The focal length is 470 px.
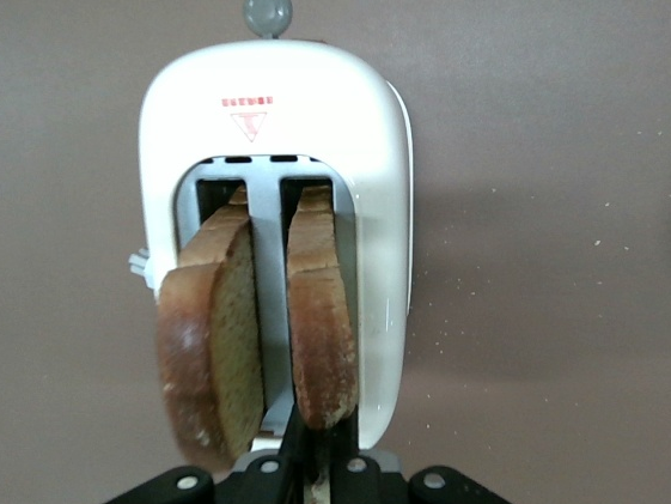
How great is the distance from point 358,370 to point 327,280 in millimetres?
99

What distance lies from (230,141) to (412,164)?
0.171 metres

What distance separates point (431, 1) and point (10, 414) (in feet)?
1.837

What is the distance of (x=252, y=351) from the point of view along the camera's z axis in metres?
0.230

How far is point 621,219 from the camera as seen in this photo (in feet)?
1.139

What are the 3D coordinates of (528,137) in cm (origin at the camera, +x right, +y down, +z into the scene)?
(14.5, -8.6, 34.3)

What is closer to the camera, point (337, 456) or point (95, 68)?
point (337, 456)

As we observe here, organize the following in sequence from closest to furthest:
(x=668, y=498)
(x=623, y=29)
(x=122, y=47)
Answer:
(x=623, y=29) → (x=122, y=47) → (x=668, y=498)

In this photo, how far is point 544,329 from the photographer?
37.9 cm

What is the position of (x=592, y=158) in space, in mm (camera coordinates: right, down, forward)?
(193, -70, 340)

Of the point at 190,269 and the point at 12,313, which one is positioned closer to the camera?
the point at 190,269

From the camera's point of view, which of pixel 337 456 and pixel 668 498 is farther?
pixel 668 498

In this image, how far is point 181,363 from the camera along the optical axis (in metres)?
0.169

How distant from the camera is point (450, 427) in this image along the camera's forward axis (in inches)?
16.38

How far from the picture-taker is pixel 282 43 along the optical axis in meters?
0.207

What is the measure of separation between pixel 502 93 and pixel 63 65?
349 millimetres

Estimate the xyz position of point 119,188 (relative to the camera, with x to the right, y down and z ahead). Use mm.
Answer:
(-186, -54, 404)

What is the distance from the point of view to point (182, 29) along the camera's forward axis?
0.362 metres

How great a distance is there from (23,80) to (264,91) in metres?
0.304

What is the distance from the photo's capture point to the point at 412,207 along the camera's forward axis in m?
0.354

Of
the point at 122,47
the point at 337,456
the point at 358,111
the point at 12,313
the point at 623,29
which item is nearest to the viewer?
the point at 337,456

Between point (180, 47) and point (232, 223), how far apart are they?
0.221 m

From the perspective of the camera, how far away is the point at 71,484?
0.503 m
